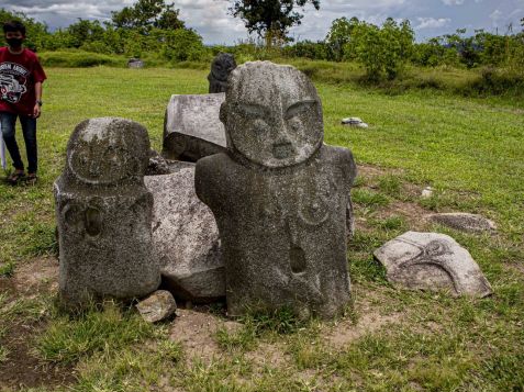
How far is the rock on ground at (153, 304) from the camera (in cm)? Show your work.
Edges: (141, 317), (174, 297)
Real size ~ 25.7 cm
Apparent size = sqrt((174 - 141)**2 + (317 - 297)**2) = 39 px
Focal length ~ 530 px
Distance from the camera = focal length * real size / apparent size = 530 * 25.7 / 39 = 349.3 cm
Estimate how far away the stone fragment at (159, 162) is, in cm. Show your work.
Edges: (151, 149), (151, 175)
Real size ~ 26.8 cm
Apparent size = 175 - 149 = 26 px
Distance from the camera = focal length * real size / apparent size = 530 * 26.8 / 26 = 546.3 cm
